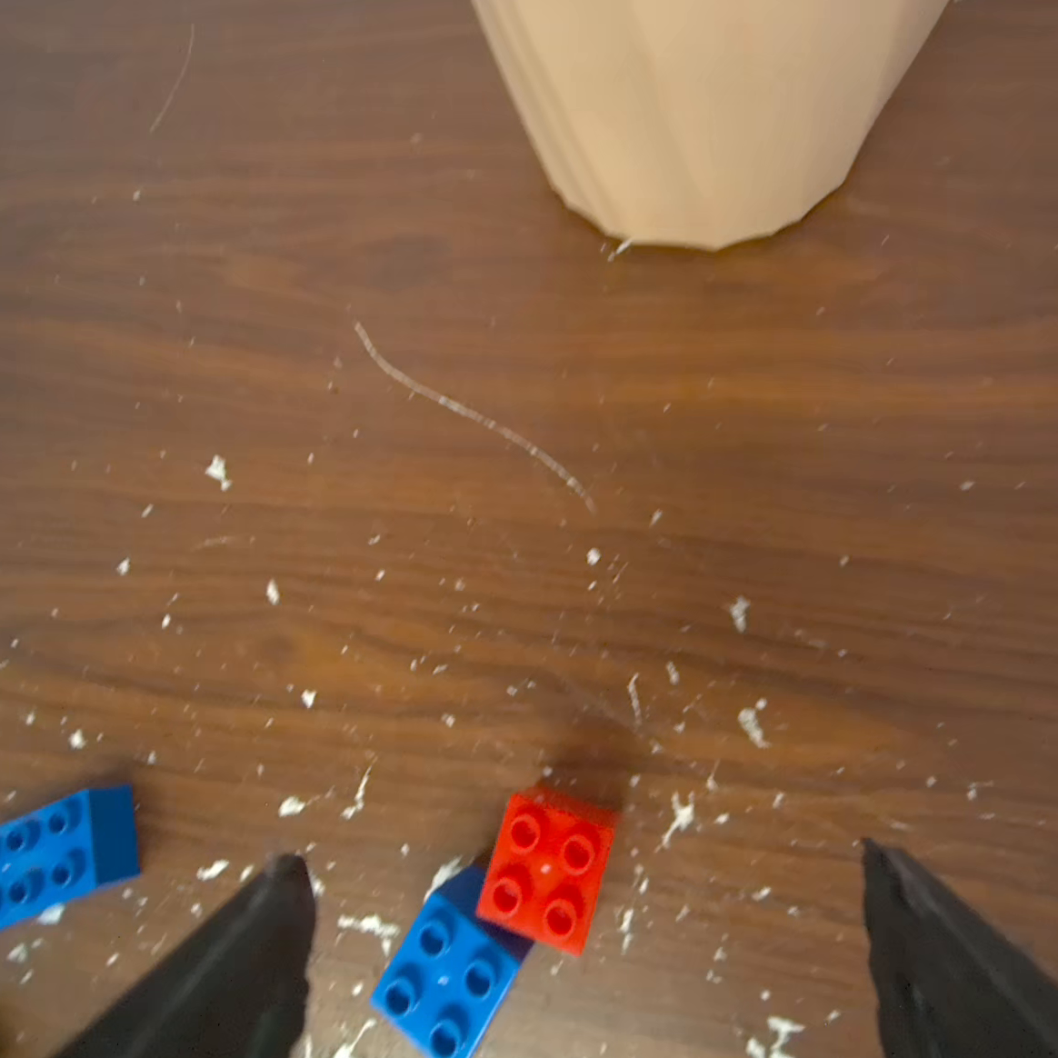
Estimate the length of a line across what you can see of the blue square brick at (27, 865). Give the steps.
Actual size ≈ 3.2 cm
Edges: (9, 822), (45, 909)
Apparent size = √((45 - 9)² + (909 - 822)²) = 94 px
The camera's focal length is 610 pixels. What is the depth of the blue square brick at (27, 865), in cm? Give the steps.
Distance from the camera = focal length × actual size / apparent size = 610 × 3.2 / 94 = 20.8 cm
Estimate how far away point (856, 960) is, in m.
0.192
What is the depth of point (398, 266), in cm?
28.9
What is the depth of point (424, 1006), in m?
0.170
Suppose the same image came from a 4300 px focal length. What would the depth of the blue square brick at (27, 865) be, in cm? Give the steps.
Distance from the camera = focal length × actual size / apparent size = 4300 × 3.2 / 94 = 146.4 cm
